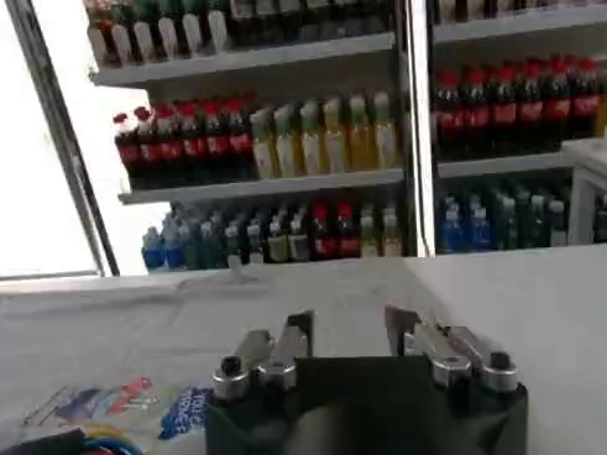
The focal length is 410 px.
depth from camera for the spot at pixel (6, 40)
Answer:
Around 196.7 centimetres.
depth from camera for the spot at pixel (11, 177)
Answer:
Around 220.9 centimetres.
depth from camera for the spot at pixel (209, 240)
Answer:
Around 133.6 centimetres.
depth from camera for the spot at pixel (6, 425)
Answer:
Around 30.8 centimetres.
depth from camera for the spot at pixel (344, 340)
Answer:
Around 33.5 centimetres.
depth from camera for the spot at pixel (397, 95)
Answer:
Around 112.8 centimetres.
